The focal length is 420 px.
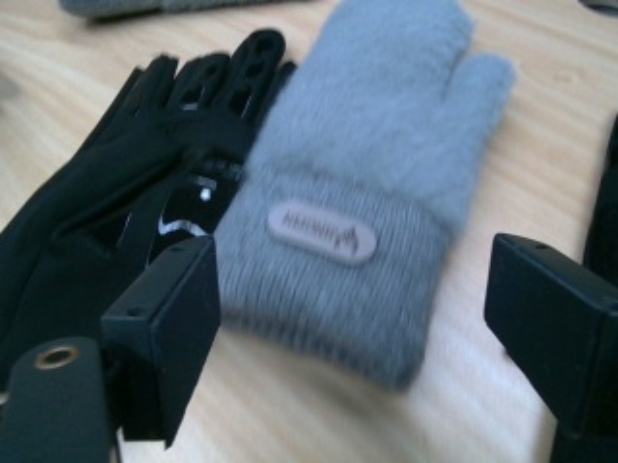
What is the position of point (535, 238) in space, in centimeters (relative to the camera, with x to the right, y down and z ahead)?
(9.5, 0.3, 17.3)

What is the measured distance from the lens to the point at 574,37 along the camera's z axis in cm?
24.7

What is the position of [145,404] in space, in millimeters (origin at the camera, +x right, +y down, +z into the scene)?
(-26, 28, 68)

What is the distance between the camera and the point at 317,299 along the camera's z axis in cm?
13.7

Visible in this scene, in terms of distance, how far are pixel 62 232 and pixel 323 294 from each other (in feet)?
0.338

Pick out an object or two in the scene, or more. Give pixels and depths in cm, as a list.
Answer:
- grey mitten [362,193]: 15.4 cm

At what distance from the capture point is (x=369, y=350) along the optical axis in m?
0.133

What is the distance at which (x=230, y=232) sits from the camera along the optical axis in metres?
0.151

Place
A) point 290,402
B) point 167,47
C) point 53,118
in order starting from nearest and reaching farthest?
point 290,402 → point 53,118 → point 167,47

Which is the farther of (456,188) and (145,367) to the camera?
(456,188)

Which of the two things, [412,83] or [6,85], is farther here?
[6,85]

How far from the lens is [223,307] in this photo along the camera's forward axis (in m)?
0.144

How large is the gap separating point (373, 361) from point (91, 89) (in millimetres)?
226

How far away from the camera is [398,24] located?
0.658 feet

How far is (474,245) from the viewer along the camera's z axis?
173 mm

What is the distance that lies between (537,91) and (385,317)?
16.8 centimetres

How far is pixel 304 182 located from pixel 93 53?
0.204m

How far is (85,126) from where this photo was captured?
23.0 cm
